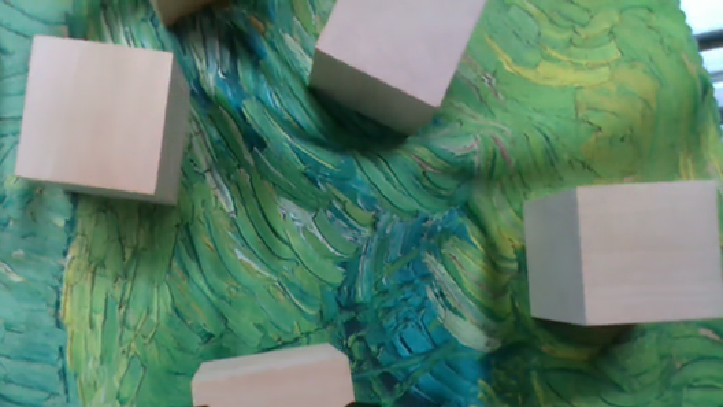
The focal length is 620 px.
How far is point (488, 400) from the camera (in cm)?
30.6
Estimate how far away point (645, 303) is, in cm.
26.0
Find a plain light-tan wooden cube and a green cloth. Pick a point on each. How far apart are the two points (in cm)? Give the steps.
Plain light-tan wooden cube: pixel (620, 239), depth ≈ 26.1 cm
Green cloth: pixel (52, 300), depth ≈ 30.8 cm
Difference in the image plane ≈ 25.9 cm
Depth difference = 30.8 - 26.1 = 4.7 cm
Distance = √(difference in the image plane² + depth difference²) = √(25.9² + 4.7²) = 26.3 cm
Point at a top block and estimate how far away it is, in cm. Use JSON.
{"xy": [392, 41], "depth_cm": 25.8}
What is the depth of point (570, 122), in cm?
30.3
